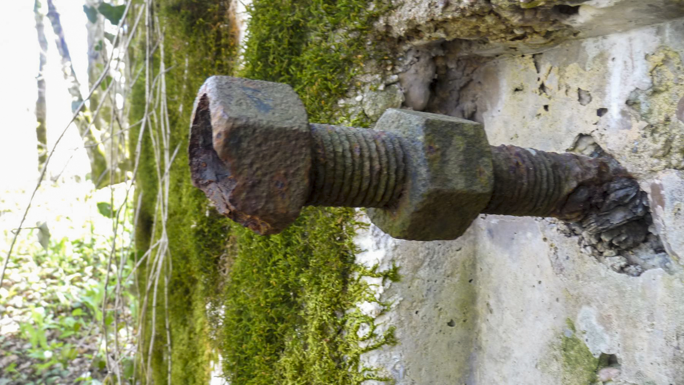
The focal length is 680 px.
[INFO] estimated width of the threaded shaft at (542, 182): 0.023 metres
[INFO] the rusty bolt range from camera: 0.211 metres
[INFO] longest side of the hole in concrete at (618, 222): 0.055 metres
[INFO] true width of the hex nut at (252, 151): 0.047 metres
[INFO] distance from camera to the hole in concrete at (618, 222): 0.248 metres
